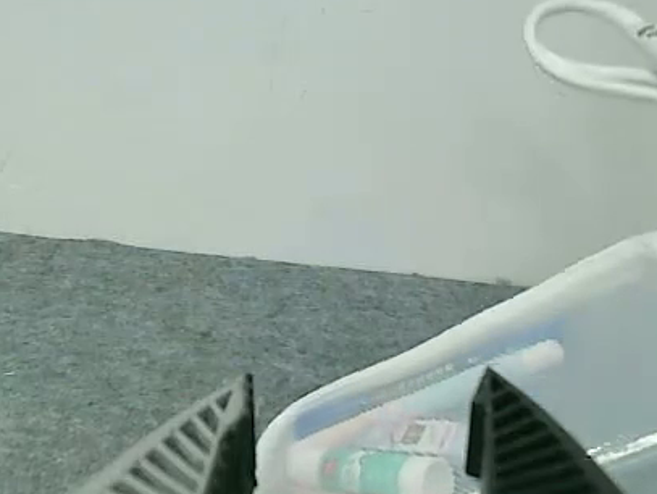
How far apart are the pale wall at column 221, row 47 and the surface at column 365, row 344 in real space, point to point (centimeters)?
Approximately 22.0 centimeters.
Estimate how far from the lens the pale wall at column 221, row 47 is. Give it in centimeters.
Approximately 48.9 centimeters.
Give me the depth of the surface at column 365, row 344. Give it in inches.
Approximately 19.1 inches.
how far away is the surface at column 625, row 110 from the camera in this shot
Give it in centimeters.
Approximately 53.2 centimeters.
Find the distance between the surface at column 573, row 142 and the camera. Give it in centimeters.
Approximately 54.2 centimeters.
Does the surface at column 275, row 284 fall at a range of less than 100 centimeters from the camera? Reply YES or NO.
YES.
